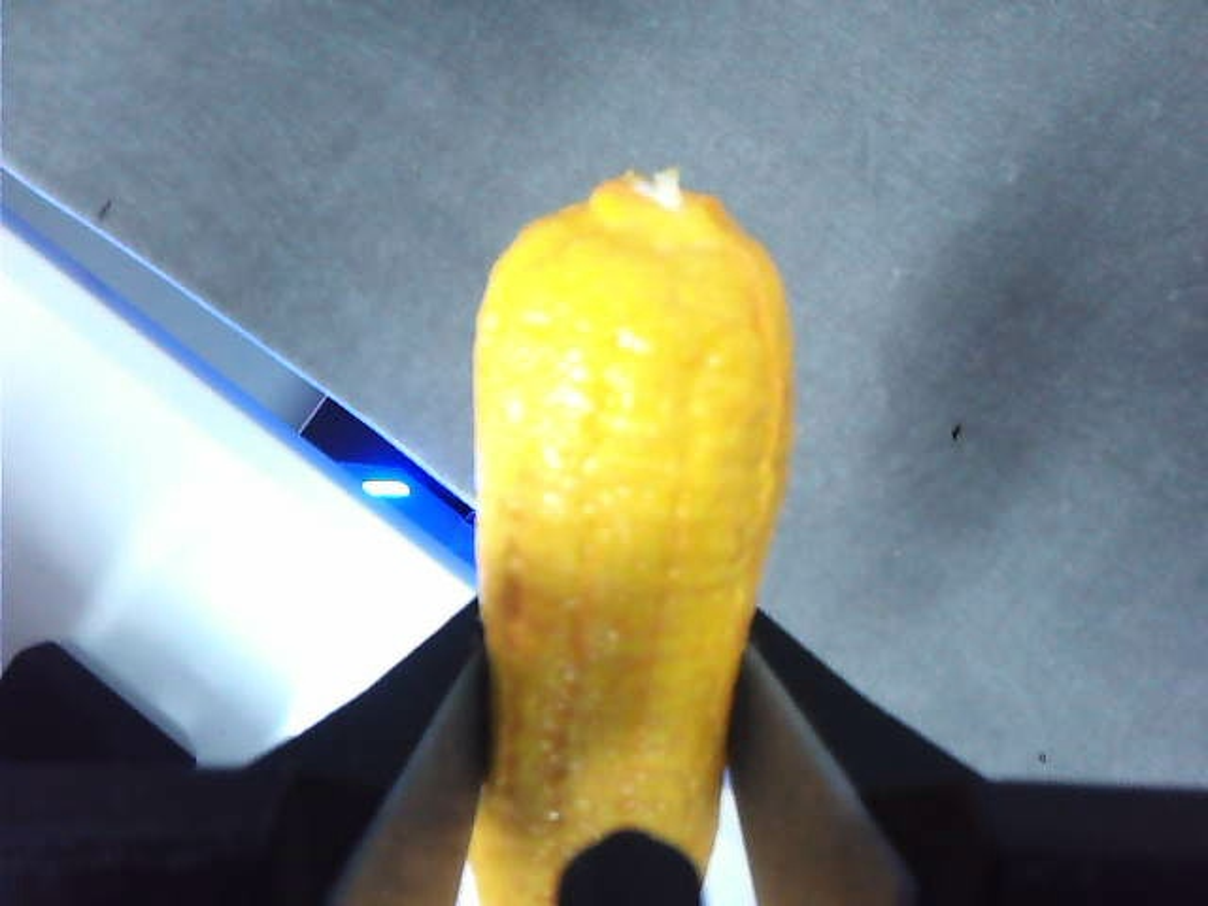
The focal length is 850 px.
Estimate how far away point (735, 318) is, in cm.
9.4
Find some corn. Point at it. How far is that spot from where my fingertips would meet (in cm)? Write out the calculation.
Where the fingertips would meet: pixel (618, 614), depth ≈ 13.4 cm
Corn: pixel (631, 529), depth ≈ 9.4 cm
Forward = object depth - fingertip depth = 9.4 - 13.4 = -4.0 cm
Right of the fingertips ≈ 0.1 cm
Down from the fingertips ≈ -1.7 cm
Straight-line distance = sqrt(forward^2 + right^2 + down^2) = sqrt((-4.0)^2 + 0.1^2 + (-1.7)^2) = 4.3 cm
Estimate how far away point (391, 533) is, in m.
0.345
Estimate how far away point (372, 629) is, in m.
0.347
